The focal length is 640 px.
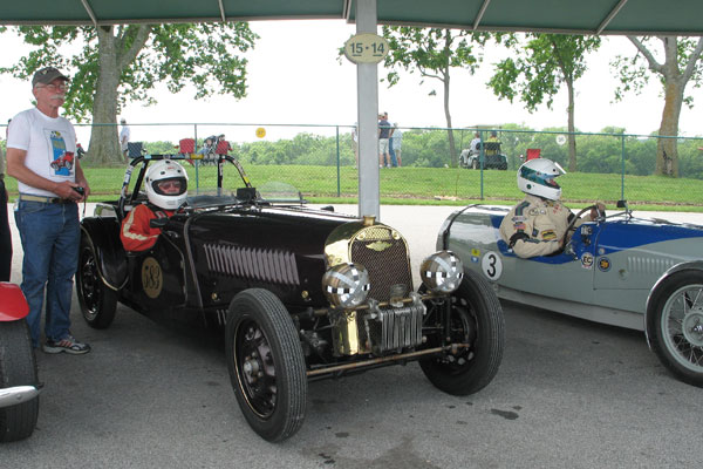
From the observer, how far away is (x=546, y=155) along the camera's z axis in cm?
2108

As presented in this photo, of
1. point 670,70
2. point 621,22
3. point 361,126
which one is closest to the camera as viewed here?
point 361,126

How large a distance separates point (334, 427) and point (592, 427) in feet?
4.50

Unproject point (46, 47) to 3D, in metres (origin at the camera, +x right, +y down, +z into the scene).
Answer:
(-12.47, -7.63, 26.17)

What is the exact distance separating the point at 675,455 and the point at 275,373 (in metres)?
1.96

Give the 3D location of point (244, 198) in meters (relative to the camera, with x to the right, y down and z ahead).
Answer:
(-0.83, -0.28, 4.96)

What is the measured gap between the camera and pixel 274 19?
7.95 m

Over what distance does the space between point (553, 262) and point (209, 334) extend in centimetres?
286

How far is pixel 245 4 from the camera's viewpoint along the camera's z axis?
7.59m

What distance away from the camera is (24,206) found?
14.0ft

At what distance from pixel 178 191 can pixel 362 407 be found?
7.59ft

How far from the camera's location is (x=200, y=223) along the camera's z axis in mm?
4398

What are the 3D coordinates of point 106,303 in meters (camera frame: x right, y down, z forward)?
(-1.98, 0.55, 5.17)

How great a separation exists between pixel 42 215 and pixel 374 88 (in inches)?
142

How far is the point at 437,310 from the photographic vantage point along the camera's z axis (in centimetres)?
381

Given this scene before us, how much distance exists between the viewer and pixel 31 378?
3104 mm

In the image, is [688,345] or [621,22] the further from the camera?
[621,22]

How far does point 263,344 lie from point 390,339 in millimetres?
667

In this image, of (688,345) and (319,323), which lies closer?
(319,323)

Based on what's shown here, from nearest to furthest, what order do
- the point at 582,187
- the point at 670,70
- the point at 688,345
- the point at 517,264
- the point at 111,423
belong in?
1. the point at 111,423
2. the point at 688,345
3. the point at 517,264
4. the point at 582,187
5. the point at 670,70

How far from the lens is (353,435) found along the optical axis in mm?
3318

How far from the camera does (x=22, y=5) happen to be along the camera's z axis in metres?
7.56
